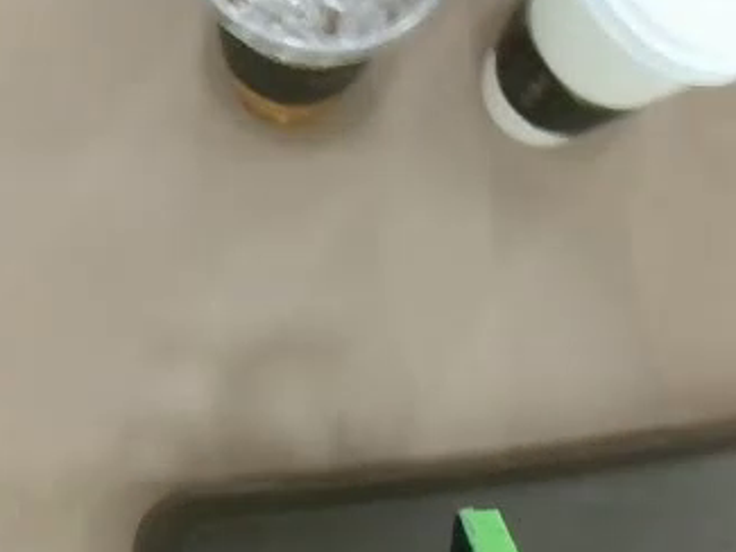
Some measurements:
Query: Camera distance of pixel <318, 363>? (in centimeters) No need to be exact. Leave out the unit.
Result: 39
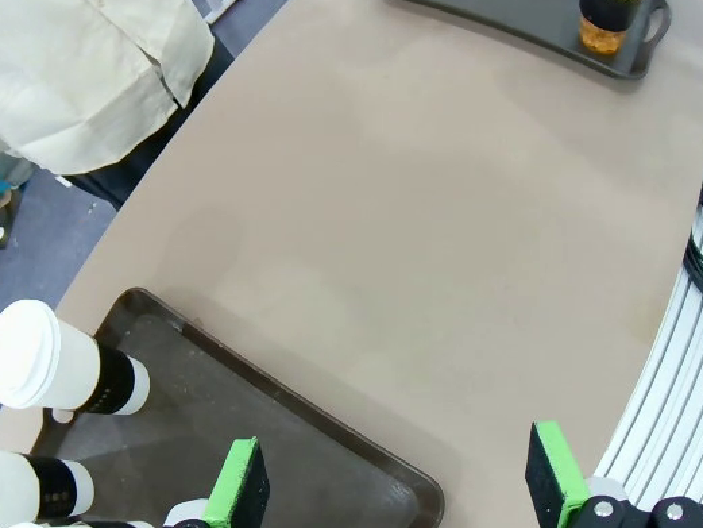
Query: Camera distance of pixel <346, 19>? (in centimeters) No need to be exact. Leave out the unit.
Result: 60
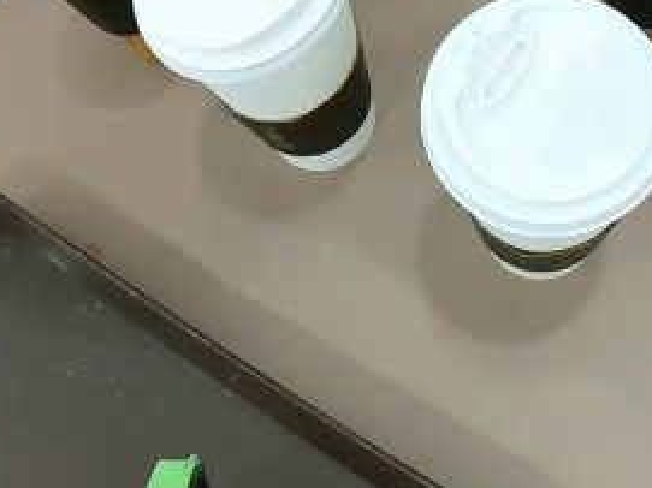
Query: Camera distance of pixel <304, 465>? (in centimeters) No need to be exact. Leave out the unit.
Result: 44
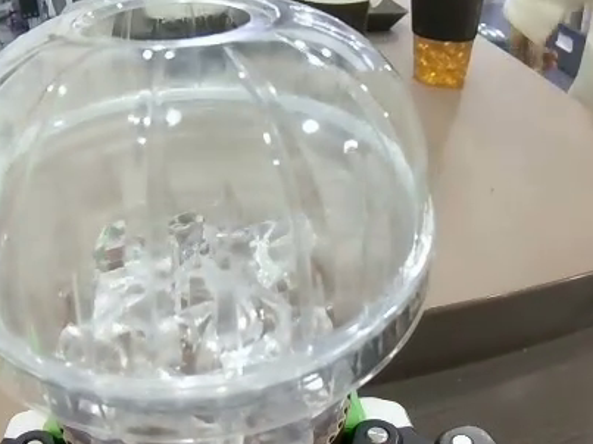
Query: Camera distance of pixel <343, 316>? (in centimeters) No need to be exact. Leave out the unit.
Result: 9
